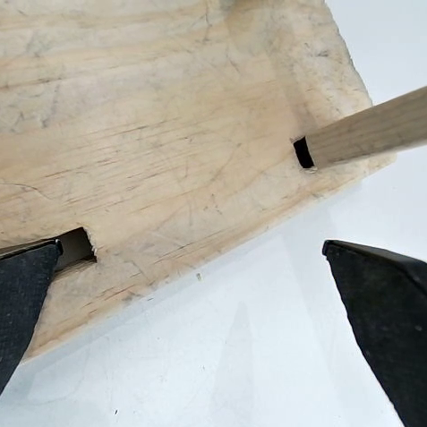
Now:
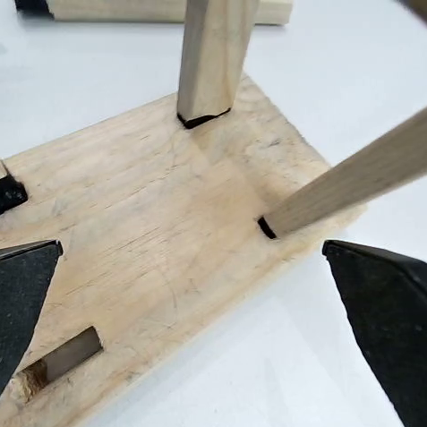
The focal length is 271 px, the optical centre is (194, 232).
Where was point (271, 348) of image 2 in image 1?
[273, 314]
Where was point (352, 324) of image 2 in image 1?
on the gripper
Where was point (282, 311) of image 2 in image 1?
[294, 278]
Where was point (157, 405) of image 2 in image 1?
[142, 348]
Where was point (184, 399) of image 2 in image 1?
[173, 347]
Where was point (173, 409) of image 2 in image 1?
[158, 355]
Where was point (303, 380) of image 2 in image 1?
[294, 352]
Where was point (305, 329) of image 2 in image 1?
[310, 303]
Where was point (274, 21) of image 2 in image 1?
out of view
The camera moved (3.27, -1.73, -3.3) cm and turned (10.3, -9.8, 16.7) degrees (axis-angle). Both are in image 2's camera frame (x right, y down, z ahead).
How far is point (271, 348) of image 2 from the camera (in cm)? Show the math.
In image 1: (273, 314)
Lens distortion: small
Corrected for the turn = (273, 314) rotated by (-10.3, 9.8, -16.7) degrees = (366, 341)
Shift in x = 366 - 271 = 95 px
Pixels from centre = 366 - 194 = 172 px
Depth = (focal length * move right - pixels from centre * move ahead) / shift = (271 * 3.27 - 172 * (-3.3)) / 95 = (886.17 - (-567.6)) / 95 = 1453.77 / 95 = 15.3 cm
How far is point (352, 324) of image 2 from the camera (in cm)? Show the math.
In image 1: it moves with the camera, so can't triangulate
Depth: about 8.2 cm
